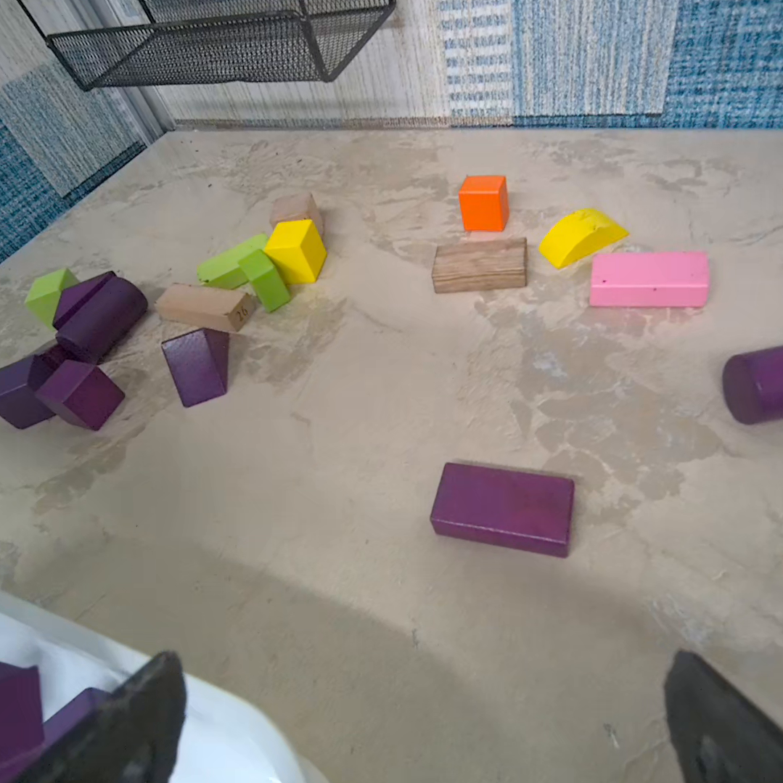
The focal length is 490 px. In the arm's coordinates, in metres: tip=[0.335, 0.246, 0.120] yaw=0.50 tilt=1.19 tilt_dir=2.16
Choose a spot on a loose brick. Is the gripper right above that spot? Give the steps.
Loose brick: at (503, 507)
Spot straight below the gripper: (492, 772)
Error right in the image ≈ 0.014 m
Error up in the image ≈ 0.086 m
Image right, in the arm's axes = (cos(yaw), sin(yaw)) = (cos(0.50), sin(0.50)) = (0.878, 0.479)
Image up, in the arm's axes = (-sin(yaw), cos(yaw)) = (-0.479, 0.878)
Move = error right * image right + error up * image up = 0.014 * (0.878, 0.479) + 0.086 * (-0.479, 0.878) = (-0.029, 0.082) m
Target = tip + move = (0.335, 0.246) + (-0.029, 0.082) = (0.306, 0.328) m
Distance to move = sqrt((-0.029)^2 + 0.082^2) = 0.087 m
Lined up (within 0.02 m)? 0.087 >= 0.02, so no
